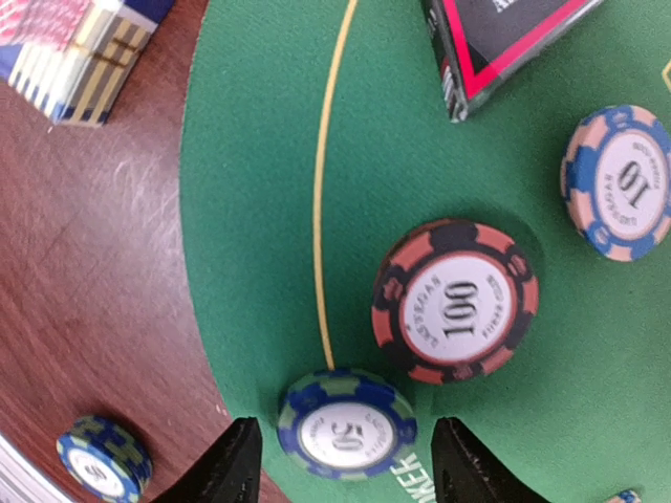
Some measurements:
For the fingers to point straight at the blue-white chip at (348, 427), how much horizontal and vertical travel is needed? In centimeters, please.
0.0 to the right, 0.7 up
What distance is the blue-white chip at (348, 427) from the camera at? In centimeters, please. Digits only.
8.9
